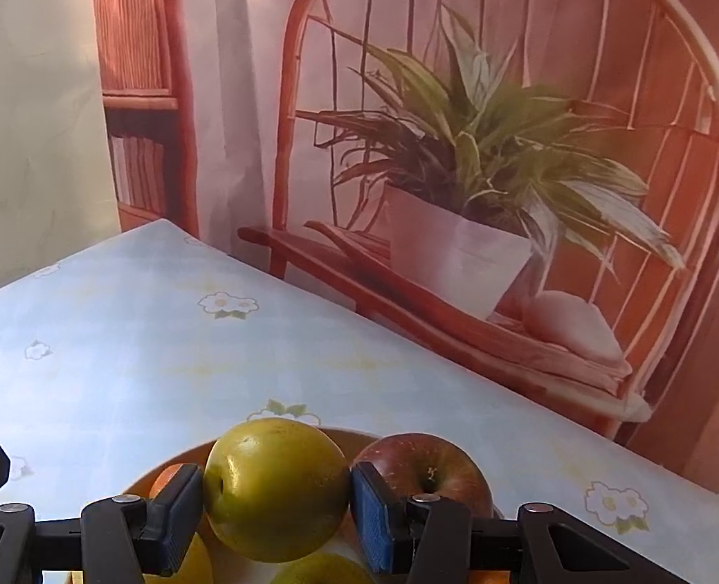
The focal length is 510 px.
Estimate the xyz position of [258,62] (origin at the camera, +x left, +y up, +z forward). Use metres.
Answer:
(0.090, 0.225, 0.461)

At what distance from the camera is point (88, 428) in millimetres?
259

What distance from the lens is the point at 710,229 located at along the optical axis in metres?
0.299

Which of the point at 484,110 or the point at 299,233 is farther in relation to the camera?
the point at 299,233

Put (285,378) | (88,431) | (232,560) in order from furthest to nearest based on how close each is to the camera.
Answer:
(285,378)
(88,431)
(232,560)

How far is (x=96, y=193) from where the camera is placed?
850mm

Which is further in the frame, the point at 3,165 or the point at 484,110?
the point at 3,165

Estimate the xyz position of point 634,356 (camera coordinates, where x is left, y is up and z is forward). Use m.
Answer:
(-0.222, -0.044, 0.368)

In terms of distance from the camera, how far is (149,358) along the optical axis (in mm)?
320

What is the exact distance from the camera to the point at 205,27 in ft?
1.531

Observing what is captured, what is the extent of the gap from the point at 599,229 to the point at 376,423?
21.6 cm

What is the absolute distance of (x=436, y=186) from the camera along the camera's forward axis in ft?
1.366

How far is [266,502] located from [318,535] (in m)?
0.018

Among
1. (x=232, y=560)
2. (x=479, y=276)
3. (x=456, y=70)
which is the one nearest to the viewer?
(x=232, y=560)

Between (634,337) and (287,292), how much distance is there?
28.2 cm

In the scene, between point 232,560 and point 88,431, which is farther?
point 88,431

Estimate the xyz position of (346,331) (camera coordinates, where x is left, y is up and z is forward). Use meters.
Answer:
(0.009, -0.028, 0.374)

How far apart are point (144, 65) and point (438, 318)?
43.8 cm

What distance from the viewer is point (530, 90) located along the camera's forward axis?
1.106 feet

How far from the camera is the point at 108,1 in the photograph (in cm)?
51.7

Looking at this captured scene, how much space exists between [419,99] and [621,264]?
198 millimetres

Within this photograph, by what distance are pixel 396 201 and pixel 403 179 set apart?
2.2 cm

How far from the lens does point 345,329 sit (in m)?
0.376
